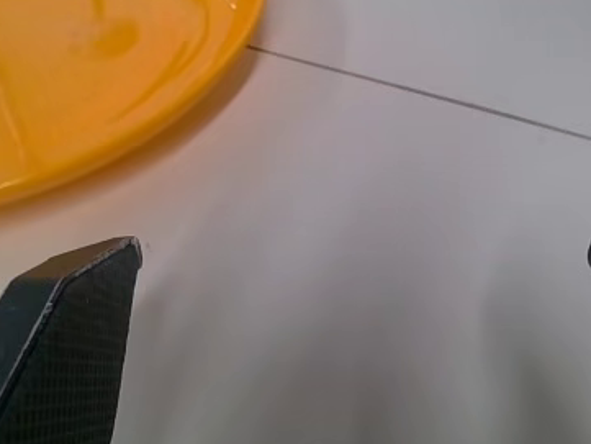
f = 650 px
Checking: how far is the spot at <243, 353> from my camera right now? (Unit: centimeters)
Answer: Approx. 14.1 cm
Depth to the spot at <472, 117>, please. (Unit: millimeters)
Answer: Approx. 205 mm
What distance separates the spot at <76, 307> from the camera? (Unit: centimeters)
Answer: Approx. 7.5 cm
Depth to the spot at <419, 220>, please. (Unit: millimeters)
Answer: Approx. 173 mm
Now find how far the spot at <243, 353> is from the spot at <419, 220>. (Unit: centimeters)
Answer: Approx. 6.2 cm
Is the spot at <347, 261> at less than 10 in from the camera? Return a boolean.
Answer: True
